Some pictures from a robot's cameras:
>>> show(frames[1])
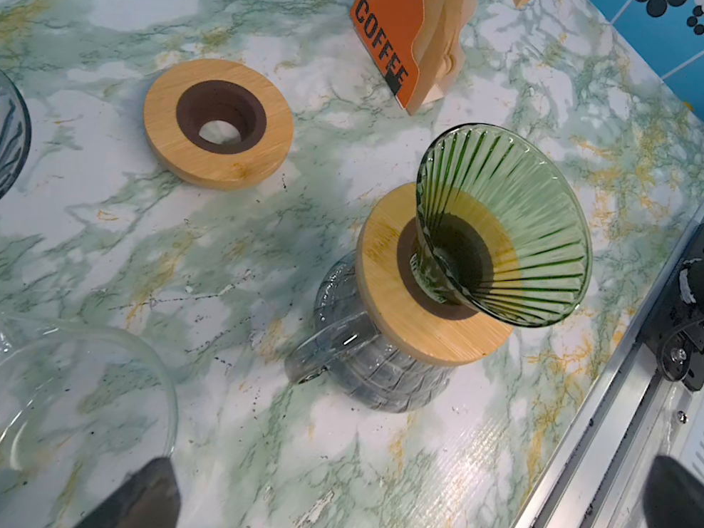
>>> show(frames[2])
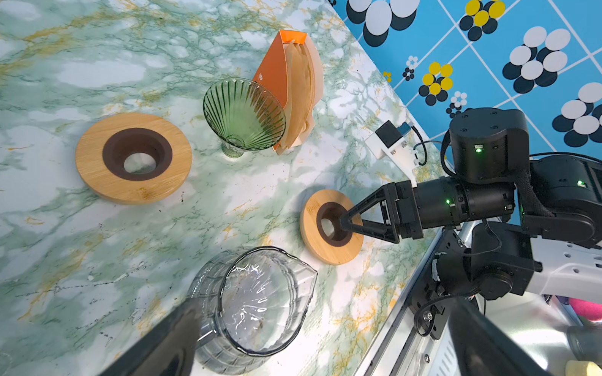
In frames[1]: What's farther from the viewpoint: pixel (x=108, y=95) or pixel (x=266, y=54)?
That's pixel (x=266, y=54).
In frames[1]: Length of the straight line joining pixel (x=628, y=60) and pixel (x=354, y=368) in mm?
I get 572 mm.
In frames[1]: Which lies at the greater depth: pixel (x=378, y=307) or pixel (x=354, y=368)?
Pixel (x=354, y=368) lies farther out.
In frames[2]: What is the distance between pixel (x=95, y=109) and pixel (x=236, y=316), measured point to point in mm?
272 mm
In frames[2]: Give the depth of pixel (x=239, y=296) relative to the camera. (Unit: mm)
301 mm.
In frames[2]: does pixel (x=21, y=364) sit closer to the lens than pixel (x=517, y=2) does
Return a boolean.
true
